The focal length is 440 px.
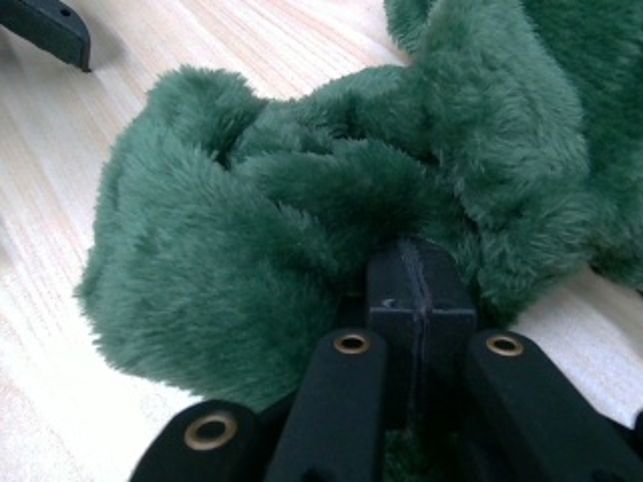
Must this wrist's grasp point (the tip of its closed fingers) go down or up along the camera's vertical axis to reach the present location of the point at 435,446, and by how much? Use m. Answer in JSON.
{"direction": "down", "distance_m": 0.032}

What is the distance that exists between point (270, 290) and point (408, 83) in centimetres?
6.4

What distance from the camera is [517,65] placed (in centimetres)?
9.4

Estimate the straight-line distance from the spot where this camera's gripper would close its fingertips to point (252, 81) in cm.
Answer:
9.5

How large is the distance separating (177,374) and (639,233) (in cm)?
10.1

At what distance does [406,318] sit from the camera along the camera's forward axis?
0.073 m

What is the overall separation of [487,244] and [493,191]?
0.063 feet

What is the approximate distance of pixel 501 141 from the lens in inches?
3.77

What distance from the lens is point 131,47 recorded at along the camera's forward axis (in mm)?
188

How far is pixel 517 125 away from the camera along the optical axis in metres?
0.094

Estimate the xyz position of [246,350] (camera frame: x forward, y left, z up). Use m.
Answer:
(0.083, 0.014, -0.020)

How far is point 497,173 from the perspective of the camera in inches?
3.80

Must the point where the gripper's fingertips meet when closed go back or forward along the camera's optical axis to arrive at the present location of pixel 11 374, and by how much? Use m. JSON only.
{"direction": "forward", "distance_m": 0.019}

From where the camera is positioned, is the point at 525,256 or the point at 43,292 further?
the point at 43,292

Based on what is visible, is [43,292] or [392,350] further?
[43,292]

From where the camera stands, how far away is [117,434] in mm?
116

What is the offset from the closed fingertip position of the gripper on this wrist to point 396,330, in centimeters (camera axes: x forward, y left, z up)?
(-3.8, 0.6, -0.9)

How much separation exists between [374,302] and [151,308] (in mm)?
41

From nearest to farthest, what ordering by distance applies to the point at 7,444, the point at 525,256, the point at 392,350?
the point at 392,350 < the point at 525,256 < the point at 7,444

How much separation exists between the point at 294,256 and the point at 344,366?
0.090ft

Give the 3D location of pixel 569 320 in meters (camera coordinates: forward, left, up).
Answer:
(0.105, -0.063, -0.020)

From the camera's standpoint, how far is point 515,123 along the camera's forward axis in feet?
0.310

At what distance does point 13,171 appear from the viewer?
0.551 feet

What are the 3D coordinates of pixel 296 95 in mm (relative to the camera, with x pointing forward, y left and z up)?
(157, 9, 52)

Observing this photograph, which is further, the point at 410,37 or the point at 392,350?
the point at 410,37

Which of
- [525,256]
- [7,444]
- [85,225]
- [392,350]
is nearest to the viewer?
[392,350]

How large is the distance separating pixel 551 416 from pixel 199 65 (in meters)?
0.170
